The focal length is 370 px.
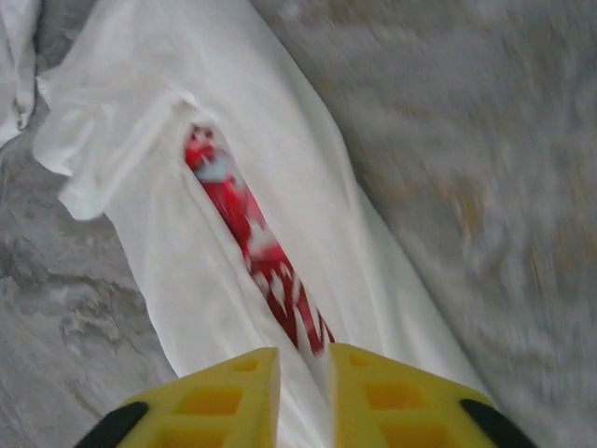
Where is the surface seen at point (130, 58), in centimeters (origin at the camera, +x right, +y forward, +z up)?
(-15.9, 33.9, 15.6)

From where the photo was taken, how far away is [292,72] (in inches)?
10.01

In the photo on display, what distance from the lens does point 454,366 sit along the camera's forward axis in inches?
7.80

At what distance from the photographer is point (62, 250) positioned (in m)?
0.40

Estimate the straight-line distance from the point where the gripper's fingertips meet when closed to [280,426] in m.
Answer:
0.18

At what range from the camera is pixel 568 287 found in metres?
0.18

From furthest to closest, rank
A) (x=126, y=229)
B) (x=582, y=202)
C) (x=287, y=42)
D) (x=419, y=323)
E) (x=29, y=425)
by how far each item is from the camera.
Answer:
(x=29, y=425)
(x=126, y=229)
(x=287, y=42)
(x=419, y=323)
(x=582, y=202)

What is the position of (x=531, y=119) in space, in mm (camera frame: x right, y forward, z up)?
(120, 188, 54)

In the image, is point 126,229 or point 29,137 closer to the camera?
point 126,229

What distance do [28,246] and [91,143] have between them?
19.7 cm

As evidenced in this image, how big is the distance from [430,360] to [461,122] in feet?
0.44

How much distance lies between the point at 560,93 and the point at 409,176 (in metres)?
0.08

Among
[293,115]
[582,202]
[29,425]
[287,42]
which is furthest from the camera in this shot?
[29,425]

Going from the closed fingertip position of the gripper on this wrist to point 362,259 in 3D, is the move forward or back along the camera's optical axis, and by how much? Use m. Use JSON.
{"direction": "forward", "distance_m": 0.135}

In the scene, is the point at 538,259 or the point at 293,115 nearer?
the point at 538,259

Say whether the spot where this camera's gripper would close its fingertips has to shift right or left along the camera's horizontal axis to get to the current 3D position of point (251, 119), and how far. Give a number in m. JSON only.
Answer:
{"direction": "left", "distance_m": 0.034}

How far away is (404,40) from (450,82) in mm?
41

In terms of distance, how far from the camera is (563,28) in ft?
0.60

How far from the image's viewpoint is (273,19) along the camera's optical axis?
270 millimetres

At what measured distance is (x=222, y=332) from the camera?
270 millimetres

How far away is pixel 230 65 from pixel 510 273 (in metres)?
0.22

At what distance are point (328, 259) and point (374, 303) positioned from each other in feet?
0.13

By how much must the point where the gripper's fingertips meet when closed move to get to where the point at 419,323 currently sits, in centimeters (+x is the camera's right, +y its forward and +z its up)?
(6.8, 11.7, -2.2)

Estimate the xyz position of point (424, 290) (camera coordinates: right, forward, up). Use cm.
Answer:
(7.2, 21.0, -3.8)

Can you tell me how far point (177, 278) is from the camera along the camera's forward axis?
0.30 m

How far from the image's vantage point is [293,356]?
246 mm

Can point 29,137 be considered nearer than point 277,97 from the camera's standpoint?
No
